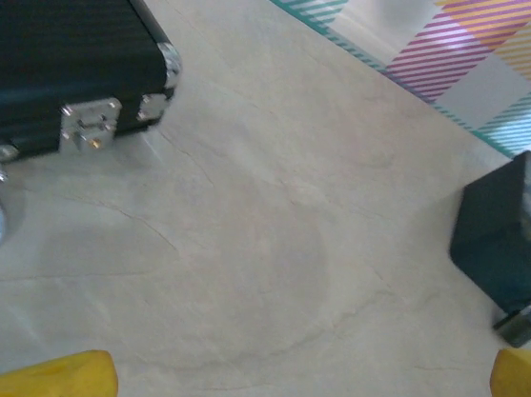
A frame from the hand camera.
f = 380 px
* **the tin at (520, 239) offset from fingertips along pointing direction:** 21.2 centimetres.
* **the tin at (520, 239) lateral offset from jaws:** Right by 18.7 centimetres.
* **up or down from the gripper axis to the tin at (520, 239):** Down.
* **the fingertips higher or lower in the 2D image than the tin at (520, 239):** Lower.
